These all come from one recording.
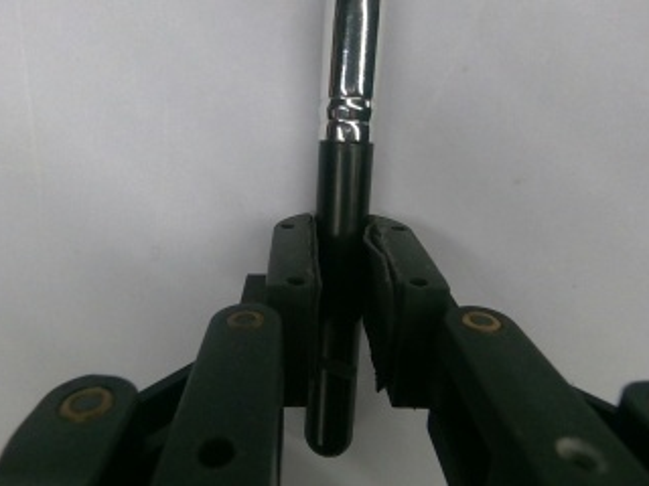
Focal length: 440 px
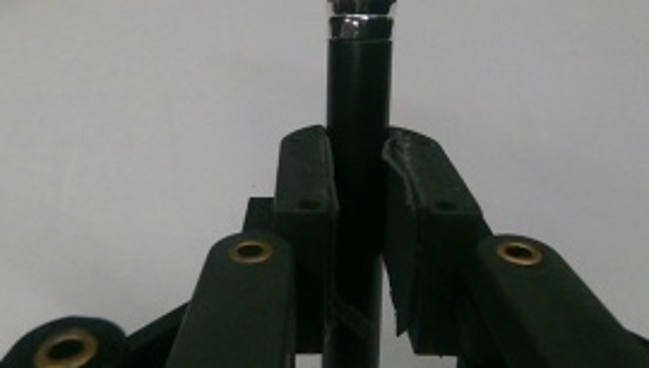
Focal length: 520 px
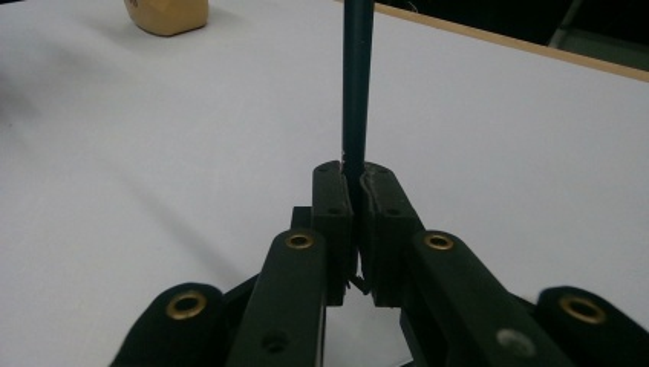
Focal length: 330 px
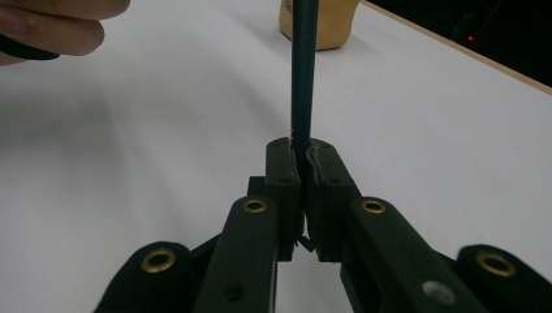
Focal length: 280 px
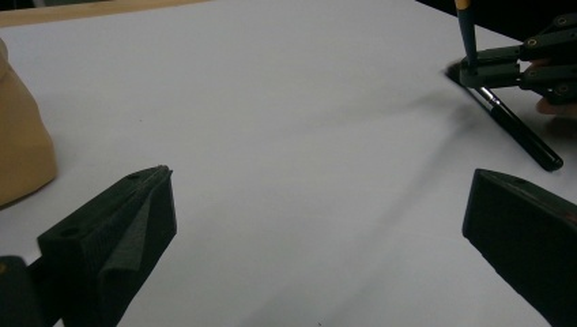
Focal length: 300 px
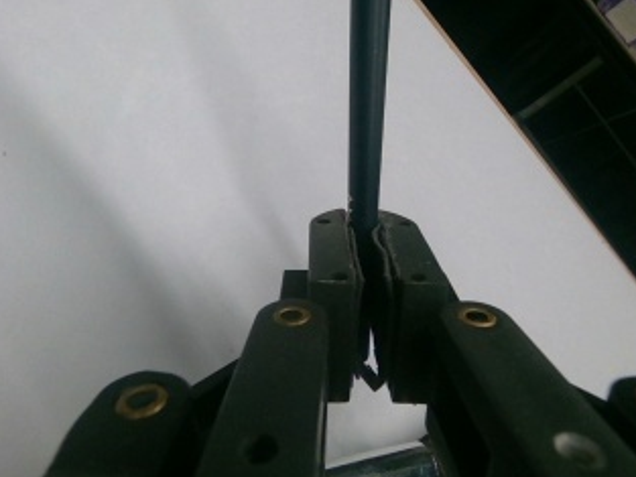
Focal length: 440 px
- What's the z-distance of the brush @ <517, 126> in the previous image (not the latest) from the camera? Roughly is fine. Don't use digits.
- two hundred forty-nine millimetres
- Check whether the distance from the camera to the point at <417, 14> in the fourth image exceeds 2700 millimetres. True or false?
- false
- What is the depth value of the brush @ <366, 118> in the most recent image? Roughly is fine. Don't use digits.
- eighty millimetres
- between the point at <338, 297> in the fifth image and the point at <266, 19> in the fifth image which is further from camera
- the point at <266, 19> in the fifth image
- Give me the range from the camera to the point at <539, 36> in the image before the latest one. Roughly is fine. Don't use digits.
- two hundred twenty-six millimetres
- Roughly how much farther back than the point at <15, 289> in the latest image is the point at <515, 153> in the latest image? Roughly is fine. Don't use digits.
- two hundred thirty-two millimetres
